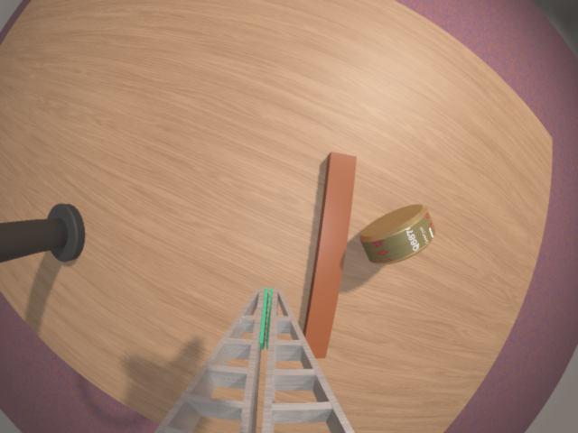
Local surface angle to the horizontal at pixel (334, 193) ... 0 deg
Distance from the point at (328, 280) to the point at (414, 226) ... 117 mm
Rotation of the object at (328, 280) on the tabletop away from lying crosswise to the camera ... 83 deg
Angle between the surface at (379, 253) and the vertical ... 30 deg
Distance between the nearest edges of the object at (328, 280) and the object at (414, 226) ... 13 mm
